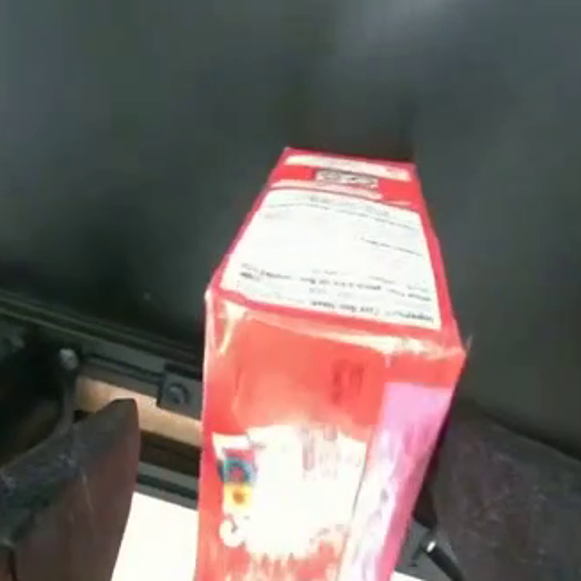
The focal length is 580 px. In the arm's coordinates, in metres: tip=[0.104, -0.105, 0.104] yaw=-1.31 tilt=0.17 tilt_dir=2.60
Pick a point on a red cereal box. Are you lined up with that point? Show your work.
Red cereal box: at (340, 382)
Spot straight below the gripper: (282, 423)
Error right in the picture ≈ 0.009 m
Error up in the picture ≈ 0.020 m
Picture right, in the arm's axes = (cos(yaw), sin(yaw)) = (cos(-1.31), sin(-1.31)) = (0.258, -0.966)
Picture up, in the arm's axes = (-sin(yaw), cos(yaw)) = (0.966, 0.258)
Move = error right × picture right + error up × picture up = 0.009 × (0.258, -0.966) + 0.020 × (0.966, 0.258) = (0.022, -0.004) m
New position = tip + move = (0.104, -0.105) + (0.022, -0.004) = (0.126, -0.109) m
Length of the move = √(0.022² + (-0.004)²) = 0.022 m
Lined up (within 0.02 m)? 0.022 ≥ 0.02, so no
